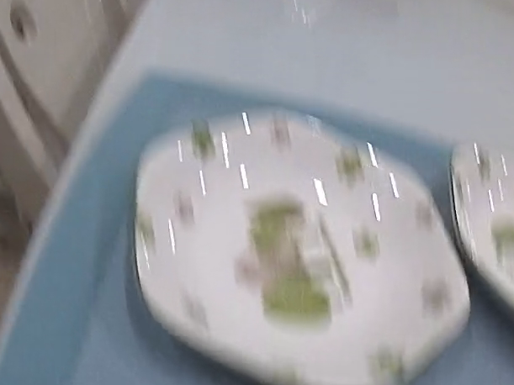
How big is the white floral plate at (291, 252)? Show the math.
Real size ≈ 18.8 cm
Edge pixels: (138, 177), (458, 331)
Size in the image = √((458 − 138)² + (331 − 177)²) = 355 px
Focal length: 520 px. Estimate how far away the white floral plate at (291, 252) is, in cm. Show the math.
Distance = focal length × real size / size in the image = 520 × 18.8 / 355 = 27.5 cm
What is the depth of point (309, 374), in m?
0.23
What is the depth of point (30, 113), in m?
0.43
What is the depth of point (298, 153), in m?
0.33
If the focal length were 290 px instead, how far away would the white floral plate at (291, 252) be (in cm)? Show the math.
Distance = focal length × real size / size in the image = 290 × 18.8 / 355 = 15.4 cm
